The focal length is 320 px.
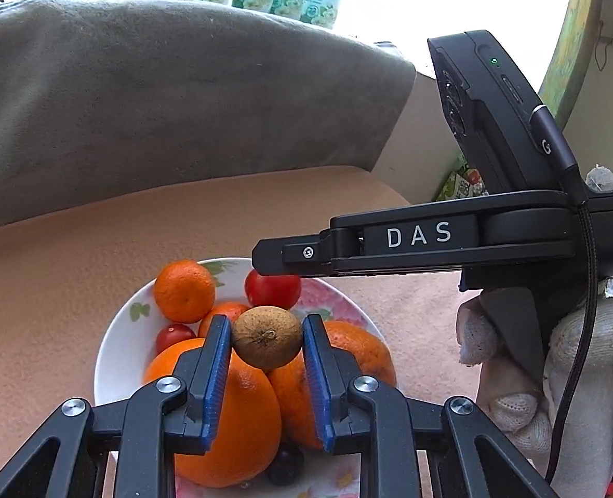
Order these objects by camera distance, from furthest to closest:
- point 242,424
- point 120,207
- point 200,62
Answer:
point 120,207 → point 200,62 → point 242,424

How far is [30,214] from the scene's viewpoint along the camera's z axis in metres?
0.191

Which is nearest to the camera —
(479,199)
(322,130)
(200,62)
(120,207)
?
(479,199)

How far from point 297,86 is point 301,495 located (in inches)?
13.49

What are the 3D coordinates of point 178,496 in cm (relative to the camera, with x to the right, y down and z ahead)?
(-5.4, 11.6, 10.6)

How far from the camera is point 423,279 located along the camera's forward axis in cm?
32.8

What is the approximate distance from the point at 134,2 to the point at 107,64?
0.055 m

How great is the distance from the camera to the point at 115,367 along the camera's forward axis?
0.466ft

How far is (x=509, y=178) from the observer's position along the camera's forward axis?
10.4 centimetres

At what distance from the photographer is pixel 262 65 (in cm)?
25.9

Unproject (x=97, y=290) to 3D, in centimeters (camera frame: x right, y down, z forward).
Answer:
(-15.1, 3.1, 19.6)

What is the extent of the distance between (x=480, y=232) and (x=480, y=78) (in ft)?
0.215

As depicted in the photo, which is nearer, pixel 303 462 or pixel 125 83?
pixel 303 462

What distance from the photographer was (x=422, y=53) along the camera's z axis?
154.4cm

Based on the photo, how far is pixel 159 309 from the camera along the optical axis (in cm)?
16.9

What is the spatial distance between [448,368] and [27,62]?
1.317 ft

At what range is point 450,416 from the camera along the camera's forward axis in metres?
0.068

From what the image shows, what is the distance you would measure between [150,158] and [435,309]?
0.300m

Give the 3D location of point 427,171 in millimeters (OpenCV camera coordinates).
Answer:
(272, -169, 663)

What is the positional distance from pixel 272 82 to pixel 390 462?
309 millimetres

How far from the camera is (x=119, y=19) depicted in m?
0.153

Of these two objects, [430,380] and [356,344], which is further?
[430,380]

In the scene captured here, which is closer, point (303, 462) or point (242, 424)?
point (242, 424)
